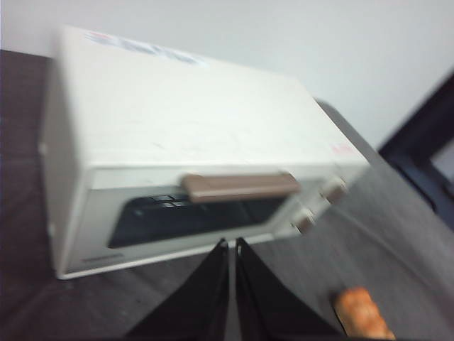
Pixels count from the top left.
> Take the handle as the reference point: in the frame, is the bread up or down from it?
down
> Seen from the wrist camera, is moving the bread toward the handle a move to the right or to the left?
left
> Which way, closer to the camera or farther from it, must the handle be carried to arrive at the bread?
farther
